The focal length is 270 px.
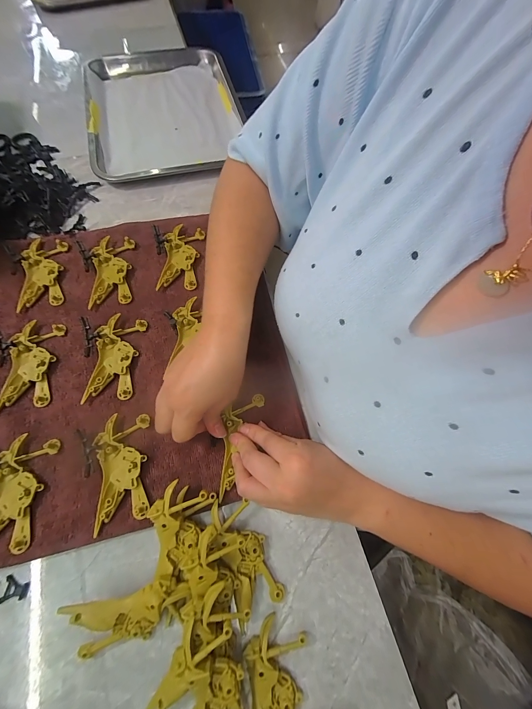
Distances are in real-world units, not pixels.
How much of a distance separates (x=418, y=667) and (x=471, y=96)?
0.946 m

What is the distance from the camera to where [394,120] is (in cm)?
16.8

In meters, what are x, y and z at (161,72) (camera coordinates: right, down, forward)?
(-0.213, -0.576, 0.543)

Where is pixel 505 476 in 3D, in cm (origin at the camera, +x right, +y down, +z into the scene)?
(14.4, 7.4, 16.1)

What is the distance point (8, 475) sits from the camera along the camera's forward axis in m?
0.260

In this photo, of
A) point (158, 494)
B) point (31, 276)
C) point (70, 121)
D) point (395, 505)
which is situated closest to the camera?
point (395, 505)

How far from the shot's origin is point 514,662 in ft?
2.007

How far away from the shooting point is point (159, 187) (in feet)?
1.391

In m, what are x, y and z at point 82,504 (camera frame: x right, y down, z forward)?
(-0.179, 0.147, 0.260)

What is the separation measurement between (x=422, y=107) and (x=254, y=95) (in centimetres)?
74.1

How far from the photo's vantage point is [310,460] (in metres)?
0.225

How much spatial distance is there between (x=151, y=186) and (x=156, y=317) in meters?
0.238

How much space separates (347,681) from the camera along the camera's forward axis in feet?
0.746

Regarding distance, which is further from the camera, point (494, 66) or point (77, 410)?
point (77, 410)

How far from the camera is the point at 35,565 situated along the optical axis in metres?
0.247

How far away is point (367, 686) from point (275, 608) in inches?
3.74

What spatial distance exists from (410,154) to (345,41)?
97mm

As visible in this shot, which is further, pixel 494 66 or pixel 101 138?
pixel 101 138

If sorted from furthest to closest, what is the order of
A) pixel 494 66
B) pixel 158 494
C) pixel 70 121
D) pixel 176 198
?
pixel 70 121
pixel 176 198
pixel 158 494
pixel 494 66

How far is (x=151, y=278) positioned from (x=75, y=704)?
41.2 cm

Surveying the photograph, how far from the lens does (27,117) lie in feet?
1.581

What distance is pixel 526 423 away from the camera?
144 millimetres

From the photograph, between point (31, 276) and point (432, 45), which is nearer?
point (432, 45)
